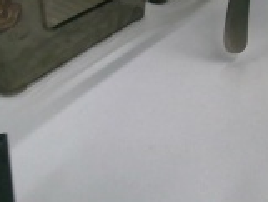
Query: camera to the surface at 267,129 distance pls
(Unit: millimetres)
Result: 218
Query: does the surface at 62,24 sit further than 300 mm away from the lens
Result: No
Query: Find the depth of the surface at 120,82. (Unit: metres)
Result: 0.245
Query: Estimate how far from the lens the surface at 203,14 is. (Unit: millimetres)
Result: 329
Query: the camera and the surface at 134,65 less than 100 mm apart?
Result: No
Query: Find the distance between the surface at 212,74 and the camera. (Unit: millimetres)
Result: 260
